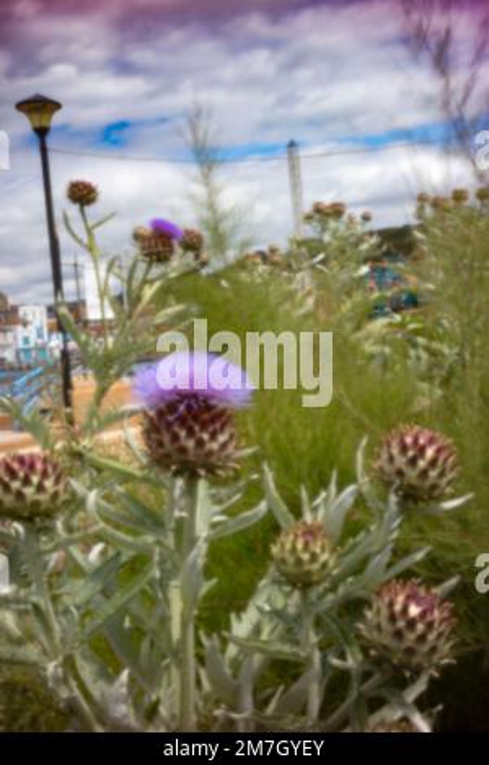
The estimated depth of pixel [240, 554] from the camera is 1619 millimeters.
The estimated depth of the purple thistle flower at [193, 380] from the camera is 1278 millimeters.
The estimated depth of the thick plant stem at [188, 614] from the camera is 1274 millimeters.
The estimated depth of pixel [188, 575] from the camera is 1254 millimeters.
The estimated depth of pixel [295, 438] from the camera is 1699 millimeters.
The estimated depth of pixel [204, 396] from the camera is 1280 millimeters.
